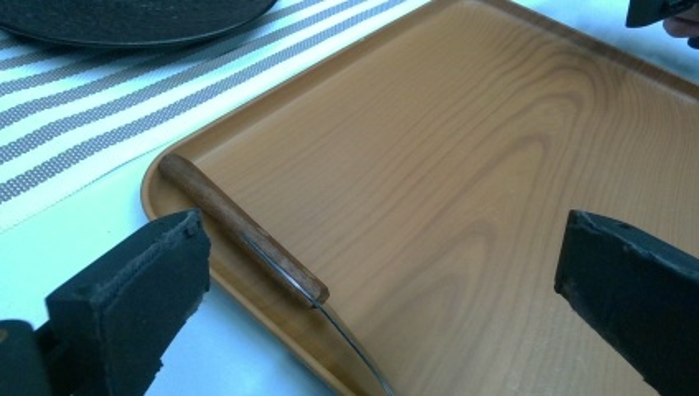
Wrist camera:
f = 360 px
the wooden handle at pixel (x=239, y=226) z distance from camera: 15.0 cm.
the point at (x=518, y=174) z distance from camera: 21.2 cm.
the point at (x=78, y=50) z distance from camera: 22.4 cm.
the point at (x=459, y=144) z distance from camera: 22.1 cm.
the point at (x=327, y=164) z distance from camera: 19.4 cm.
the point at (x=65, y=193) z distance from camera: 16.3 cm.
